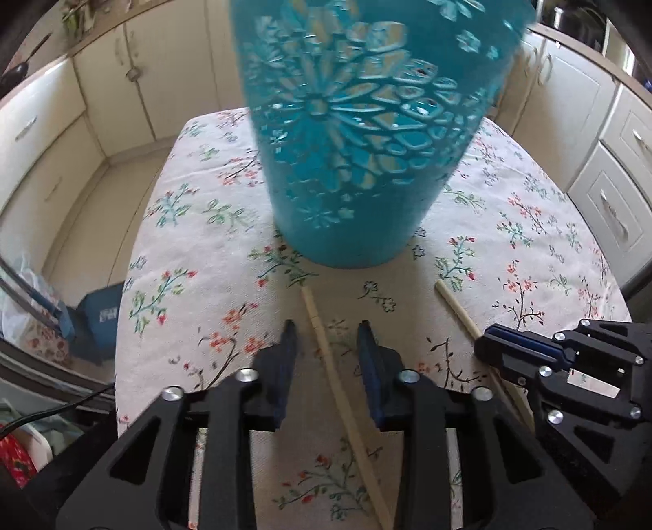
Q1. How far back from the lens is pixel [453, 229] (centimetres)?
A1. 17.6

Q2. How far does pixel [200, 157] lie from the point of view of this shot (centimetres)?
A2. 20.6

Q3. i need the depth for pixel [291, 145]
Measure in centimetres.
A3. 8.7

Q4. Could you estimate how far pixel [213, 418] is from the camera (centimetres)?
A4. 5.7

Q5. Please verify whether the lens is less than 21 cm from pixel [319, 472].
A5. yes

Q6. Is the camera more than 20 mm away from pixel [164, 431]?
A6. yes

